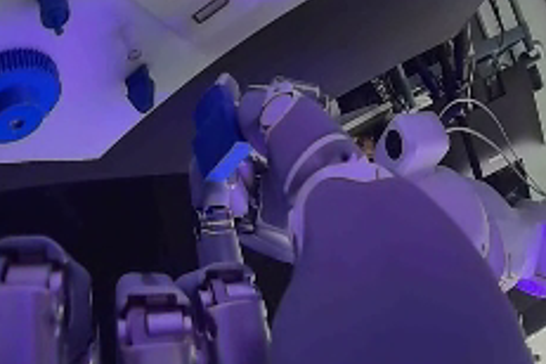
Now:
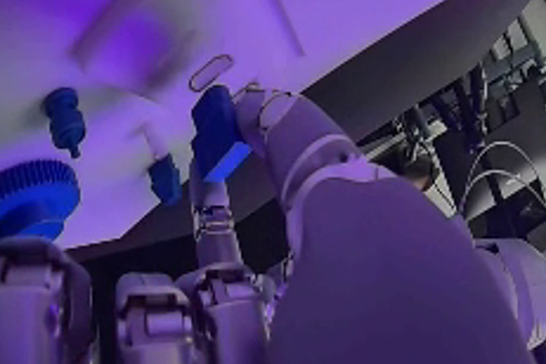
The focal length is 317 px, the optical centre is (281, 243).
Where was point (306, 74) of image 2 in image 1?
[277, 1]
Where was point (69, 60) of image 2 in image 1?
out of view
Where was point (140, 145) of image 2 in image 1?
[118, 47]
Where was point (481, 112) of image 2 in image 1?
[462, 81]
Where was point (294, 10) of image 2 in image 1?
out of view
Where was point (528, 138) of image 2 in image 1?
[512, 118]
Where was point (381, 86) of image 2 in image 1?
[357, 32]
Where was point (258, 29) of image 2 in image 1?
out of view
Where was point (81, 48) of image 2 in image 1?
out of view
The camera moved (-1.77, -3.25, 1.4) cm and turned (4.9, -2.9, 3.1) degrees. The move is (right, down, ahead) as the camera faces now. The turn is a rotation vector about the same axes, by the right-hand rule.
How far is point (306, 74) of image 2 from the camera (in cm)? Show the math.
Match in image 1: (277, 1)
Lens distortion: too large to triangulate
Depth by eye ≈ 21.3 cm
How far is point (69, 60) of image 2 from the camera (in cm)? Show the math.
Match in image 1: out of view, so can't triangulate
Depth by eye ≈ 9.2 cm
